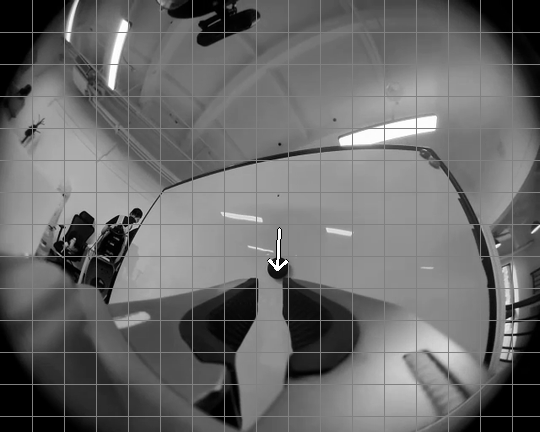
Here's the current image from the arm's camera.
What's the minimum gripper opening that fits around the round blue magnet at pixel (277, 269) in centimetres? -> 2.9 cm.
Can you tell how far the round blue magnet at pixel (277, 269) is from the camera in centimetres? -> 16.3 cm.
